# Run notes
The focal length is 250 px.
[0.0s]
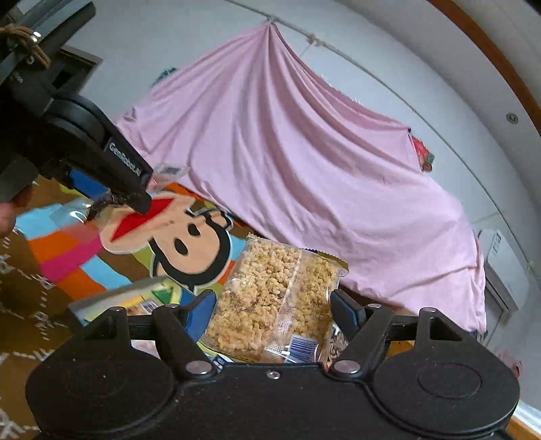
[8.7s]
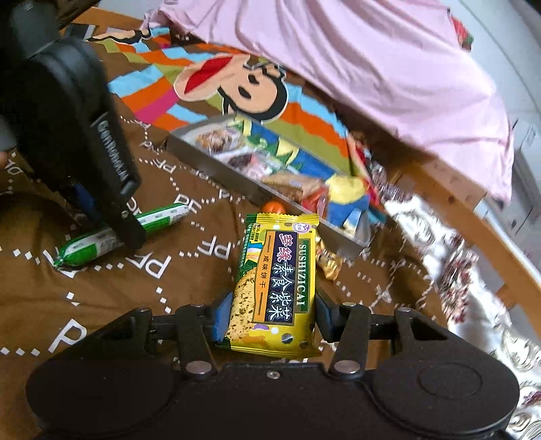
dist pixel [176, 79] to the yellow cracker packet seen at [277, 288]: 58.2 centimeters.
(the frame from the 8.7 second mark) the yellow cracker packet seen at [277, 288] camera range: 13.6 centimeters.
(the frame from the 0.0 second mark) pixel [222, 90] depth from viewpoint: 93.3 centimeters.
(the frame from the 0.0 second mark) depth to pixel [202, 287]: 52.2 centimeters.
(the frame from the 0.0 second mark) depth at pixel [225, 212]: 75.1 centimeters.
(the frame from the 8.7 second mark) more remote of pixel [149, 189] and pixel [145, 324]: Pixel [149, 189].
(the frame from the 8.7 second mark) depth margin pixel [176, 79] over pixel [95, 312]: 36.8 centimeters.
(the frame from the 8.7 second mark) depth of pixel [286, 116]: 62.4 centimeters.
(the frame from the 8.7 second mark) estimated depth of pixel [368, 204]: 47.1 centimeters.
